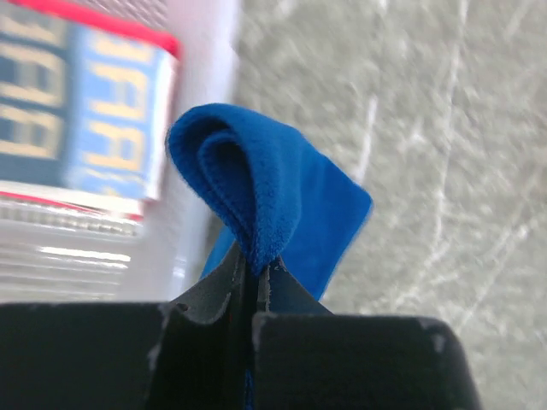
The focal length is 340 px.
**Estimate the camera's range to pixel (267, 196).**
11.8 centimeters.

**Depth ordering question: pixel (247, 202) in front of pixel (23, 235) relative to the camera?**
Yes.

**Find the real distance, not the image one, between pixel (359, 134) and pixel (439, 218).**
15.2 centimeters.

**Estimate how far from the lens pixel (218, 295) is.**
8.5 centimeters.

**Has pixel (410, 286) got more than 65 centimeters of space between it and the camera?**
No.

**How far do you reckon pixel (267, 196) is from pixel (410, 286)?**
35.7 centimeters.

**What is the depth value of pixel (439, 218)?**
40.6 centimeters.

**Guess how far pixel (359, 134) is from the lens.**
35.8 centimeters.

